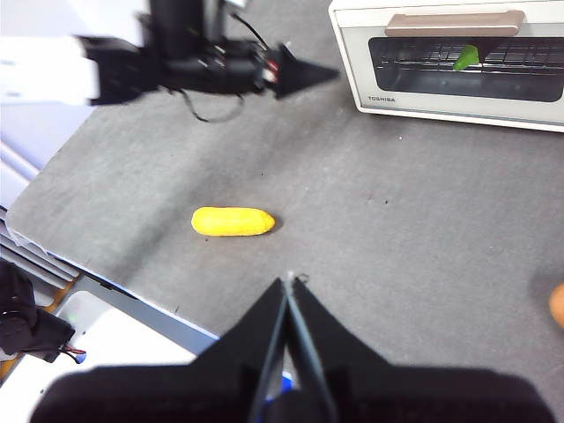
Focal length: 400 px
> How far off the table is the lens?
It's 0.460 m up.
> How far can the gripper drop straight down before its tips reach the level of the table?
The tips are 0.342 m up.
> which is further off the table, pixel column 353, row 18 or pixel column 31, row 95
It's pixel column 31, row 95.
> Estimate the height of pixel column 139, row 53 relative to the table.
Its height is 0.280 m.
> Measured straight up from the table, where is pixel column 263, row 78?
It's 0.195 m up.
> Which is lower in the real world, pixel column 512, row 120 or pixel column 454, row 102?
Pixel column 512, row 120 is lower.
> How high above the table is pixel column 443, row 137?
It's 0.000 m up.
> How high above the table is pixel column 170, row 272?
It's 0.000 m up.
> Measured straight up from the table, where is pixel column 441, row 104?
It's 0.050 m up.
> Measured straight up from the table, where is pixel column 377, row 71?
Its height is 0.101 m.
